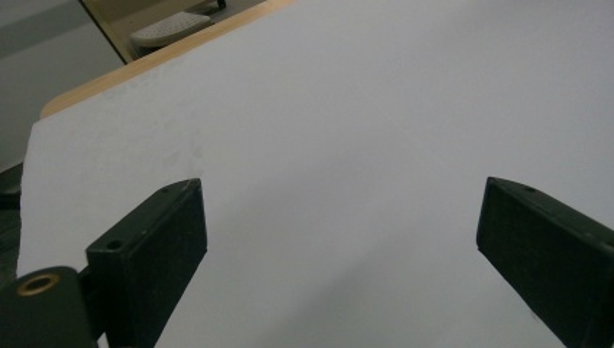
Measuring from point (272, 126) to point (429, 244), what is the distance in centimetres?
13.6

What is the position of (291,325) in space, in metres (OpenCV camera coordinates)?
(-0.007, 0.069, 0.144)

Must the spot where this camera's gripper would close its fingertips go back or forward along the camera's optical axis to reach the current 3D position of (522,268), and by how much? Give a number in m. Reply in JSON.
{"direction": "back", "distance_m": 0.034}

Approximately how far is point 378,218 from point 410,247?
0.074ft

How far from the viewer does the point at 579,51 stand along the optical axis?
0.22 meters

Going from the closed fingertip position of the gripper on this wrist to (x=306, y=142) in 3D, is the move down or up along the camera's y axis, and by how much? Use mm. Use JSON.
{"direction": "up", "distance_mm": 29}

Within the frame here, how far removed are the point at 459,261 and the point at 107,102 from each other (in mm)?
327

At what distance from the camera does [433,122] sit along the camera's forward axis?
0.20 meters

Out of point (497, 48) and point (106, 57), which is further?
point (106, 57)

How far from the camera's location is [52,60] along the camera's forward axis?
3.509 ft

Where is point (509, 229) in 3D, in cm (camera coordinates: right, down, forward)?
(5.3, 1.5, 8.3)

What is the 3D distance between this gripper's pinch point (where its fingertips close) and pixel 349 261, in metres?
0.06

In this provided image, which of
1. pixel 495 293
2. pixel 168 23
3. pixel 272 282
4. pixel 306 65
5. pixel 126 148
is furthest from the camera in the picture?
pixel 168 23

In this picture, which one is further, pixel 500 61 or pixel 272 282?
pixel 500 61

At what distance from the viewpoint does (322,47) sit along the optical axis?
0.29 meters

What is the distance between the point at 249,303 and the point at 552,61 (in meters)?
0.26

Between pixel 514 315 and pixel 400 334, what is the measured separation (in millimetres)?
47

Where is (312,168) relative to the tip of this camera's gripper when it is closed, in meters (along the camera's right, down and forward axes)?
(-0.007, -0.011, 0.087)

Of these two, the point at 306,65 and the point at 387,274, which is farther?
the point at 306,65

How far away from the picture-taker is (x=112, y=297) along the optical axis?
61 mm

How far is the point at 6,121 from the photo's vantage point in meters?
1.10

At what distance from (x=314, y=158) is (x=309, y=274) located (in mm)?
77

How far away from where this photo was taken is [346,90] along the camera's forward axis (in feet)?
0.80

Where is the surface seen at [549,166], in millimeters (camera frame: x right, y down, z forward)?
(131, -4, 168)

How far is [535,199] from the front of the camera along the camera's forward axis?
7.7cm

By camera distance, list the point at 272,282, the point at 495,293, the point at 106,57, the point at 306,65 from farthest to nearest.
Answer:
the point at 106,57 > the point at 306,65 > the point at 272,282 > the point at 495,293

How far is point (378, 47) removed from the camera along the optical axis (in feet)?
0.90
